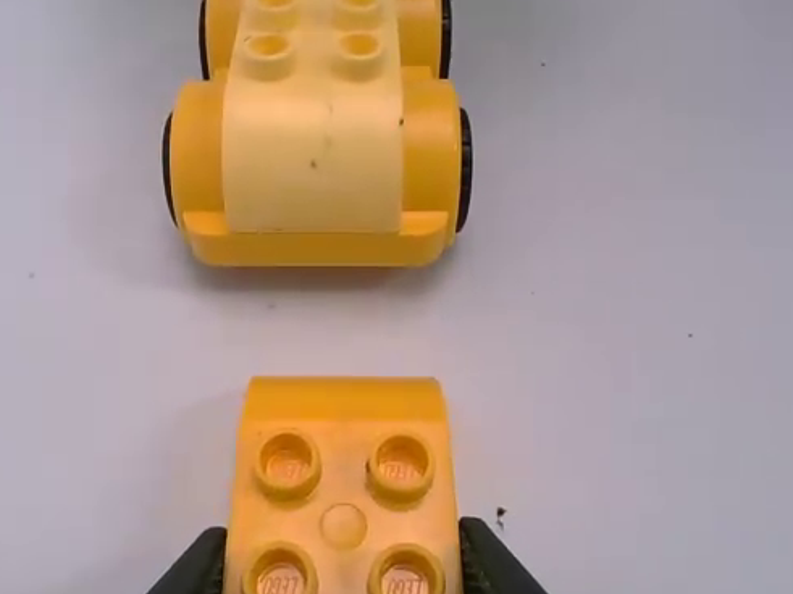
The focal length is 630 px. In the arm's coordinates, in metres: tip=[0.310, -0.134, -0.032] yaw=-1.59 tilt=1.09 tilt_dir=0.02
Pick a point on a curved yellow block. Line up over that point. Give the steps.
Curved yellow block: pixel (343, 527)
Spot straight below the gripper: (343, 559)
Gap right in the image ≈ 0.000 m
Gap up in the image ≈ 0.000 m
Image right, in the arm's axes = (cos(yaw), sin(yaw)) = (cos(-1.59), sin(-1.59)) = (-0.019, -1.000)
Image up, in the arm's axes = (-sin(yaw), cos(yaw)) = (1.000, -0.019)
Move = gap right × image right + gap up × image up = 0.000 × (-0.019, -1.000) + 0.000 × (1.000, -0.019) = (0.000, 0.000) m
Goal = tip + move = (0.310, -0.134) + (0.000, 0.000) = (0.310, -0.134) m
Length of the move = √(0.000² + 0.000²) = 0.000 m
Already lined up (within 0.02 m)? 0.000 < 0.02, so yes
